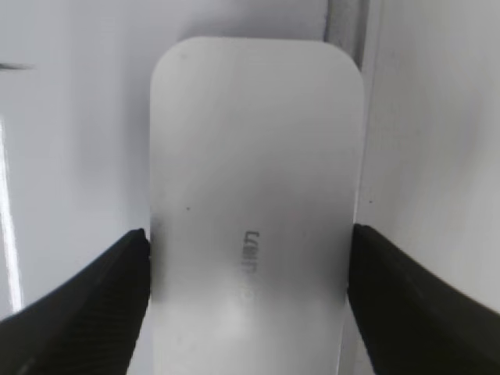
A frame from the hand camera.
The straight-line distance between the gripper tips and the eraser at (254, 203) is 2.3 cm.
